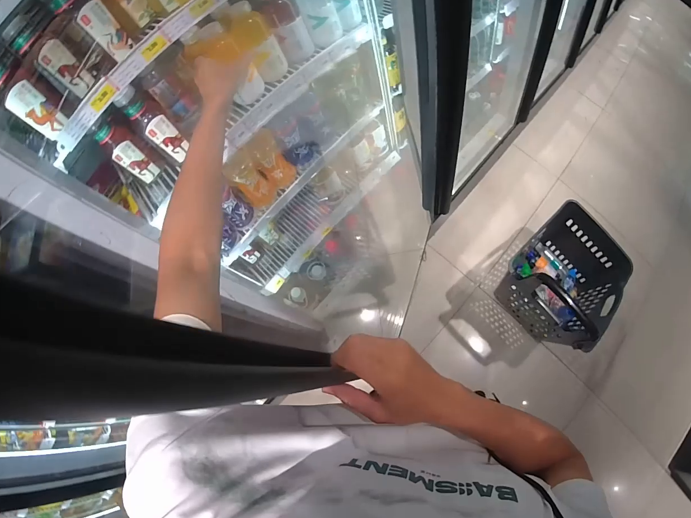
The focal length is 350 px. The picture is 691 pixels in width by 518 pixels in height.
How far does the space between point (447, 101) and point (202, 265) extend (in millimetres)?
628

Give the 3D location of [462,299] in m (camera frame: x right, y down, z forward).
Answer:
(0.551, 0.190, 1.552)

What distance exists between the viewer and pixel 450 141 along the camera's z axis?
0.863 metres

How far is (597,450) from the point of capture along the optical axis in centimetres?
116.2

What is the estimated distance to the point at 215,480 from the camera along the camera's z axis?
0.618 ft

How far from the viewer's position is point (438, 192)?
1120 millimetres

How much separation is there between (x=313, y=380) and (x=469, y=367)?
1386 millimetres

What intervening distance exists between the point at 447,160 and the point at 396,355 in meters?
0.776

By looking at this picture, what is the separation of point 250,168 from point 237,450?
62.7cm

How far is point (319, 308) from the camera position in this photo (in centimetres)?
127.5

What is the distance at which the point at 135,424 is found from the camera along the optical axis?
0.676 feet

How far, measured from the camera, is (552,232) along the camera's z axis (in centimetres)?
134.2

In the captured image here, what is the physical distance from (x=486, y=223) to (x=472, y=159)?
1.307ft

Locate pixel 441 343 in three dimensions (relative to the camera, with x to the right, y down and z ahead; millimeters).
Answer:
(450, 395, 1533)

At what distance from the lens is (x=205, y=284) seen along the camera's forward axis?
350 mm

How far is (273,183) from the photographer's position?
844 mm

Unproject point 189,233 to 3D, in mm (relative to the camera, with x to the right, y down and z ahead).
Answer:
(-183, -32, 374)

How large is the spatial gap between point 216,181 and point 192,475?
351 mm
